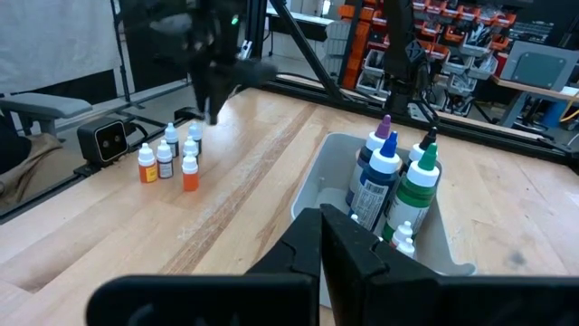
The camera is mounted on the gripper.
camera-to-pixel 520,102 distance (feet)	6.9
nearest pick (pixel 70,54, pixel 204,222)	pixel 204,222
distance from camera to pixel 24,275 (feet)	0.8
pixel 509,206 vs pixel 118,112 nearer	pixel 509,206
